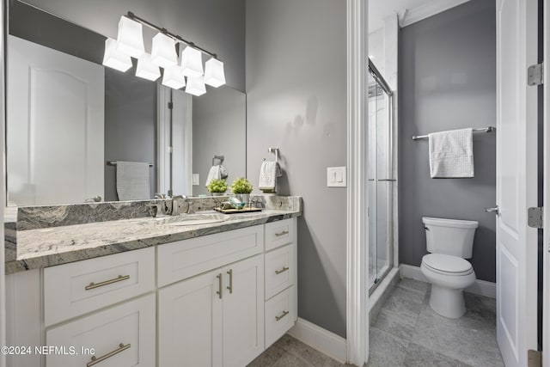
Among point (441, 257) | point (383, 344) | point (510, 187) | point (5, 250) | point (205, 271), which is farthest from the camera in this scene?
point (441, 257)

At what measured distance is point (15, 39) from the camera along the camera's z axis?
3.45 ft

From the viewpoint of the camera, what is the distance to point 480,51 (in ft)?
7.36

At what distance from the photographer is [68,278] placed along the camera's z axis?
717 millimetres

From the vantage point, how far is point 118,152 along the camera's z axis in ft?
4.38

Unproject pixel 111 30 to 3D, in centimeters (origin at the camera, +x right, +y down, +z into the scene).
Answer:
(-91, -85, 132)

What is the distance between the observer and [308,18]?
5.31 feet

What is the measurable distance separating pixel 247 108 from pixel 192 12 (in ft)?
2.46

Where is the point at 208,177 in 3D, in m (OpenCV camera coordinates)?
(-0.51, -0.05, 1.82)

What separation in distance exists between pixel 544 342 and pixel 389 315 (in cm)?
101

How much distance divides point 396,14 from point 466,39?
74cm

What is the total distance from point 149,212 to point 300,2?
1.73 m

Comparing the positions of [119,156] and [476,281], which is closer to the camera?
[119,156]

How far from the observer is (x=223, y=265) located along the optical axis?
1.15m

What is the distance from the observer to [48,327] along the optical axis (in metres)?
0.69

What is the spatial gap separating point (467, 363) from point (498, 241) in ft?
2.53

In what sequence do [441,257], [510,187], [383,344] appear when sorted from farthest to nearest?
[441,257]
[383,344]
[510,187]

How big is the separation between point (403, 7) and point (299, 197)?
240 cm

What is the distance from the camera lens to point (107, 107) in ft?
4.26

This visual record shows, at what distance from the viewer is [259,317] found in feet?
4.36

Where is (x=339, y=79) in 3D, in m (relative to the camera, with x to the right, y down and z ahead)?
(0.40, -0.64, 1.47)

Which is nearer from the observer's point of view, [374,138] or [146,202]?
[146,202]

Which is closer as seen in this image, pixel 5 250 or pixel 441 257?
pixel 5 250
